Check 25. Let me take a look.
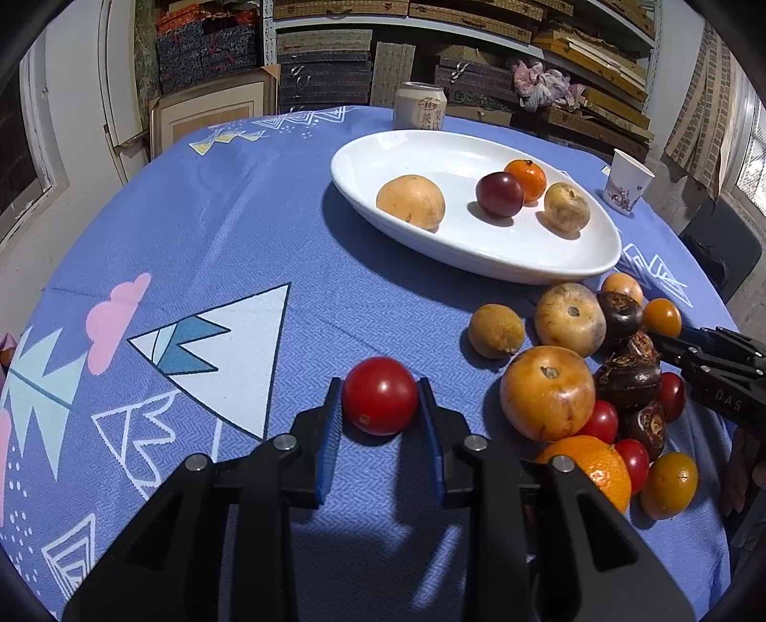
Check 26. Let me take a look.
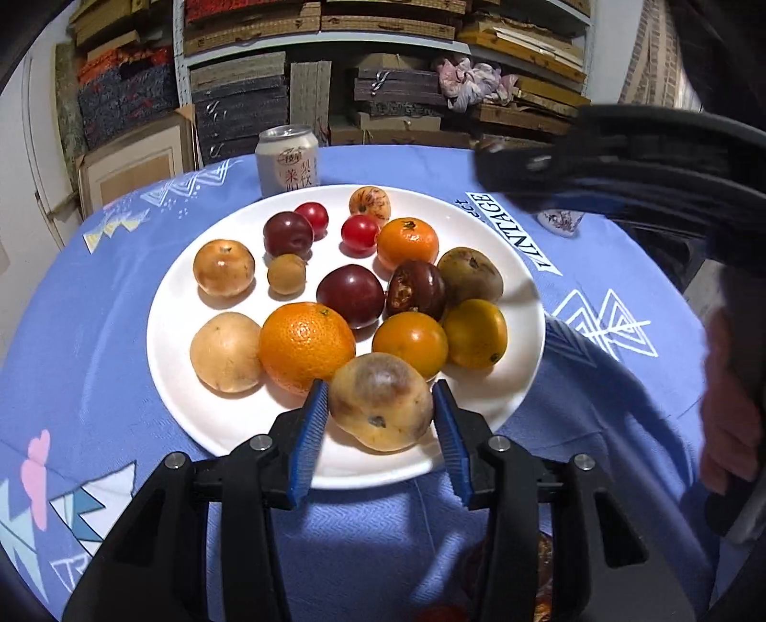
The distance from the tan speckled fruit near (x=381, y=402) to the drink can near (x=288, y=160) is 9.3 inches.
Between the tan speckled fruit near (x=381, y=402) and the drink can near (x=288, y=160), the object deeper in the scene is the drink can.
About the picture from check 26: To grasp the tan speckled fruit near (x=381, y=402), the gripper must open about 1.7 inches.
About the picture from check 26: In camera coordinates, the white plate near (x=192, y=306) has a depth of 6.9 inches.
